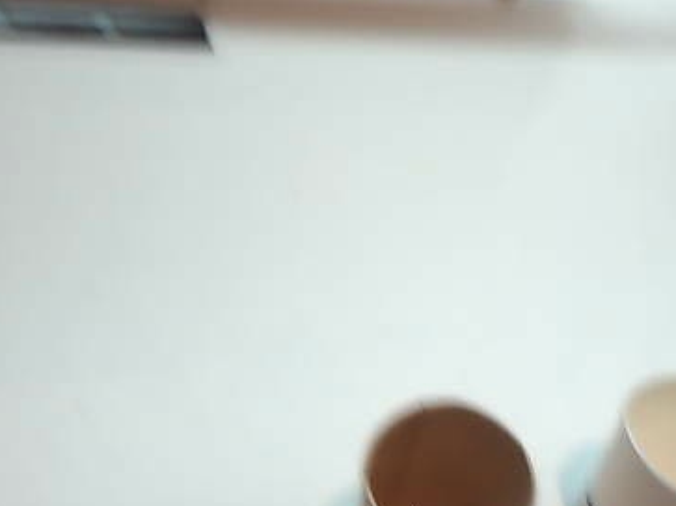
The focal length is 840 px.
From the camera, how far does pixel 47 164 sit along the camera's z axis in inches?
23.02

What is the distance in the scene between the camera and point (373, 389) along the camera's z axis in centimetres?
49.0

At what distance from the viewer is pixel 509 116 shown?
2.338ft

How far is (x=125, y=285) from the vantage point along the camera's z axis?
0.519 metres

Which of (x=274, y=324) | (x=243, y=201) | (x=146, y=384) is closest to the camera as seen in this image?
(x=146, y=384)

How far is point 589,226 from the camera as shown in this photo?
0.624 meters

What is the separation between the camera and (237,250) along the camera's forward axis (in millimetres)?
553

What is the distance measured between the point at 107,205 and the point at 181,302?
0.314 feet

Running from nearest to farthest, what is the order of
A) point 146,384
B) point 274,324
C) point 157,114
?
1. point 146,384
2. point 274,324
3. point 157,114

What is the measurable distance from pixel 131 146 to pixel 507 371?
0.999 feet

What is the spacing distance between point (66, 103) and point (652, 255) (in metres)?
0.444

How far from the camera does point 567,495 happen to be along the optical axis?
1.502 feet

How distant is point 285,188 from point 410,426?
27.0cm

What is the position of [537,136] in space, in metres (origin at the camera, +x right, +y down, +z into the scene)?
(0.168, -0.098, 0.699)

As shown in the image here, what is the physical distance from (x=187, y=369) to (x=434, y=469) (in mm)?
157

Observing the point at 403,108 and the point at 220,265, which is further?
the point at 403,108

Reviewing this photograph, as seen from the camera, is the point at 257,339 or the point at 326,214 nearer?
the point at 257,339

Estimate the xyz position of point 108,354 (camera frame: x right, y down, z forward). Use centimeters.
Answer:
(-12.5, 5.6, 48.2)

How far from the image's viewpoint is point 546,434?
48.4 centimetres

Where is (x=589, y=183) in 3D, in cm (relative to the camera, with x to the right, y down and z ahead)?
(20.2, -5.6, 66.3)

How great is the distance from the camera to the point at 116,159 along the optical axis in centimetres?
59.8

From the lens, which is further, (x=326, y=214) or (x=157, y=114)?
(x=157, y=114)

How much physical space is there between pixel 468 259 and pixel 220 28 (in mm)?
315
